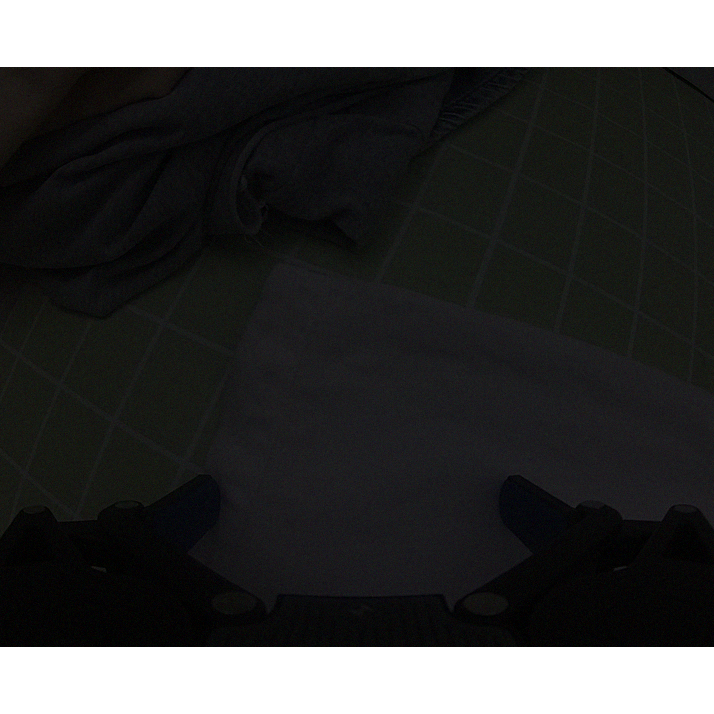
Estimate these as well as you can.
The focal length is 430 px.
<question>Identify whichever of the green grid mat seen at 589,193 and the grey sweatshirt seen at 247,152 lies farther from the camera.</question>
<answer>The green grid mat.</answer>
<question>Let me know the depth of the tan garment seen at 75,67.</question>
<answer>Around 0.100 m.</answer>
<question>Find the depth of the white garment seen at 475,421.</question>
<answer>Around 0.155 m.</answer>
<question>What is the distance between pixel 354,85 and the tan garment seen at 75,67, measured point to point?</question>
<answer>Around 0.112 m.</answer>
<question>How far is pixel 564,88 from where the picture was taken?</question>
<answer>Around 0.219 m.</answer>
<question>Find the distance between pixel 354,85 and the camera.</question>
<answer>Around 0.153 m.</answer>
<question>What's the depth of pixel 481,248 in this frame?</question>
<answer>Around 0.178 m.</answer>
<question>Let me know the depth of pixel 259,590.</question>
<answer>Around 0.137 m.</answer>
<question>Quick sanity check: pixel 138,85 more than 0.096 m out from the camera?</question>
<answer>Yep.</answer>
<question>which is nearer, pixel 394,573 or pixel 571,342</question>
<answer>Pixel 394,573.</answer>
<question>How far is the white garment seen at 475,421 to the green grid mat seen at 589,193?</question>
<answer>Around 0.141 m.</answer>
